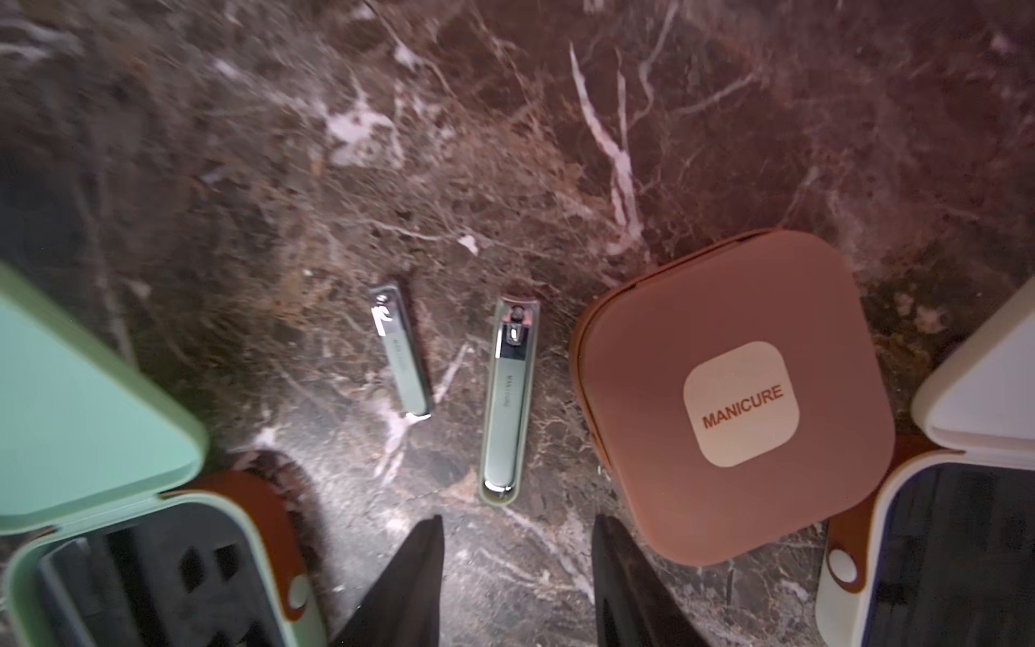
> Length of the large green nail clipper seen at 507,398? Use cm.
8.8 centimeters
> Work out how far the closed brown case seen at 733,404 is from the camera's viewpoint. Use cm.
13.7 centimeters
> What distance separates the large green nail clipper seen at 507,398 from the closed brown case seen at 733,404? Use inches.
3.4 inches
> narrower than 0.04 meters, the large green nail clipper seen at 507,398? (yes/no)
yes
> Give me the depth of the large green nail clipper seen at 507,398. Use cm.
15.2 centimeters
